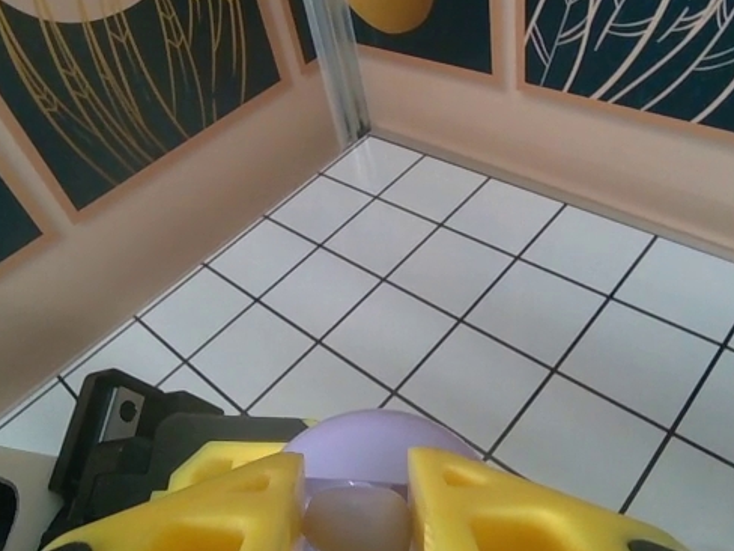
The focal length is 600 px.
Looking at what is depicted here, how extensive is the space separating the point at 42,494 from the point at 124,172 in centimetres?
58.0

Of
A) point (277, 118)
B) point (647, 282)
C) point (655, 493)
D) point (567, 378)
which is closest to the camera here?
point (655, 493)

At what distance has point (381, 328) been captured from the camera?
59.3 cm

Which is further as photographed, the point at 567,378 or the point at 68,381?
the point at 68,381

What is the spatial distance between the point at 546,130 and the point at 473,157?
115 millimetres

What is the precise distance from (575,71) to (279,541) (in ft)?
2.039

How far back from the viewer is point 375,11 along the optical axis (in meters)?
0.733

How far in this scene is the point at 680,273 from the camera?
57.3 cm

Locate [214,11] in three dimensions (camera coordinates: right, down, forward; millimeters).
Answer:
(-175, -302, 664)

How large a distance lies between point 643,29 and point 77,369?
2.126 ft

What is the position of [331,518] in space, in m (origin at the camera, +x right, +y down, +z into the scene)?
(-0.005, 0.037, 0.091)

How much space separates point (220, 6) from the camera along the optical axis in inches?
26.31

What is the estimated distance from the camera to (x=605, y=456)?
46.6 centimetres

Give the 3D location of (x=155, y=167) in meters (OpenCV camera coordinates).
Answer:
(-0.250, -0.127, 0.689)

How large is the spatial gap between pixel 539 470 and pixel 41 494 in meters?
0.400

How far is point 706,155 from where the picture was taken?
1.839 feet

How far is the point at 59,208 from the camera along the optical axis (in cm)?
62.3

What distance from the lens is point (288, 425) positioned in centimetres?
14.1

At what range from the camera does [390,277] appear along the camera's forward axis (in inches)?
25.19

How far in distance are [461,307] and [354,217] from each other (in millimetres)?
195

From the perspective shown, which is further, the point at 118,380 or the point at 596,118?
the point at 596,118

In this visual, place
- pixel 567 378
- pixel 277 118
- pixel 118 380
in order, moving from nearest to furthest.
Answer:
pixel 118 380, pixel 567 378, pixel 277 118

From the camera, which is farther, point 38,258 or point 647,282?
point 38,258
